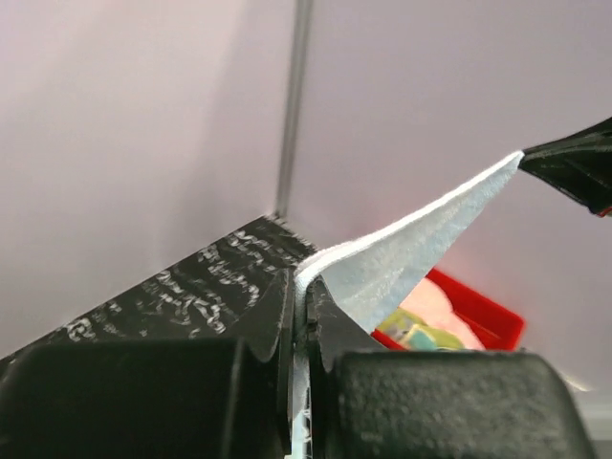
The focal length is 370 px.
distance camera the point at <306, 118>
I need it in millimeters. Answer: 1008 mm
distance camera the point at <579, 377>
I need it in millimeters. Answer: 848 mm
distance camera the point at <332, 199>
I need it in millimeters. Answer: 1081 mm
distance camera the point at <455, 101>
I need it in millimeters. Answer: 771 mm
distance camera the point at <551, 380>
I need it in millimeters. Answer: 32 mm
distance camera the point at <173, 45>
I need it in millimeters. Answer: 678 mm
